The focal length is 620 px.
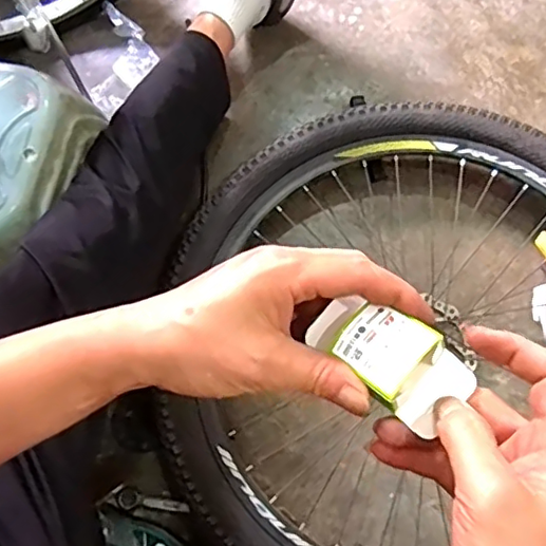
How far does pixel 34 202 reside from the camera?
0.683 metres

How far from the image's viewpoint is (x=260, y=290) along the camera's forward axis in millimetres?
308

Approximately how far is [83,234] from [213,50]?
1.095ft

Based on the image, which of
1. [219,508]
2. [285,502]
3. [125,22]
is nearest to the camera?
[219,508]

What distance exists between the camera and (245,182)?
32.03 inches

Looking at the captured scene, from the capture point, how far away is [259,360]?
0.305m

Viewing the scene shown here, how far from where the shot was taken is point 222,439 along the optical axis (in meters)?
0.746

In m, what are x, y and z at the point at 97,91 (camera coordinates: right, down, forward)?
(-0.263, -0.274, 0.934)

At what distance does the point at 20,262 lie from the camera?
594 mm

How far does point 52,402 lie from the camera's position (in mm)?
322

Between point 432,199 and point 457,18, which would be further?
point 457,18

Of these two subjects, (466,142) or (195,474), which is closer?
(195,474)

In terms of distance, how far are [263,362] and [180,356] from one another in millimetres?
41

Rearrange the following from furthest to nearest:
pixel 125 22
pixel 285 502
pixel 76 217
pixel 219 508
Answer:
1. pixel 125 22
2. pixel 285 502
3. pixel 219 508
4. pixel 76 217

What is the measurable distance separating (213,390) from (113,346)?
5.4cm

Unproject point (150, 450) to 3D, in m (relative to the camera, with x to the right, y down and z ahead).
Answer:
(-0.155, 0.226, 0.801)

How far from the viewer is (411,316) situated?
0.324 meters

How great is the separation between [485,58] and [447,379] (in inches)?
30.03

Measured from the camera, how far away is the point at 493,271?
2.722ft

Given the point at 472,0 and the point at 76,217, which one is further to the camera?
the point at 472,0

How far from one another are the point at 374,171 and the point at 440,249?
0.147m

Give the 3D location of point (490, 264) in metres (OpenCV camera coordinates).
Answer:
(0.302, -0.012, 0.841)

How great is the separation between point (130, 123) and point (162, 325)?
0.481m
